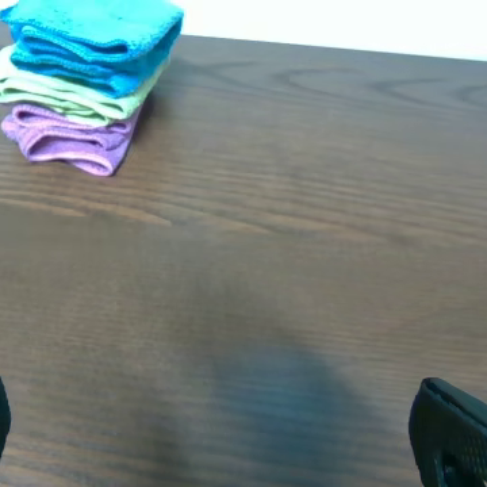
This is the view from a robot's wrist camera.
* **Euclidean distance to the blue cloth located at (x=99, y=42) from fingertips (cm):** 29
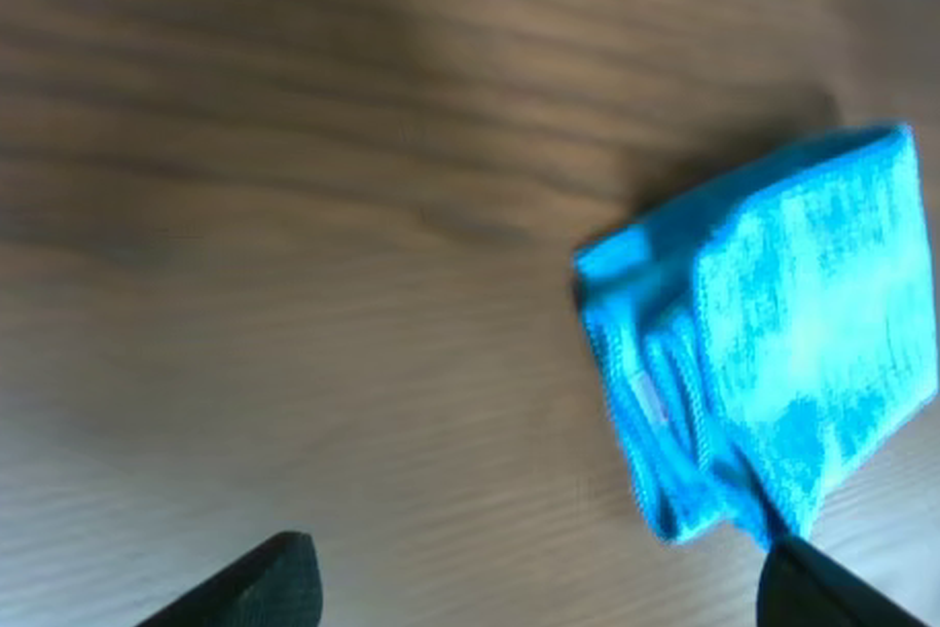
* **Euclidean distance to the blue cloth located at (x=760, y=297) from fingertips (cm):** 15
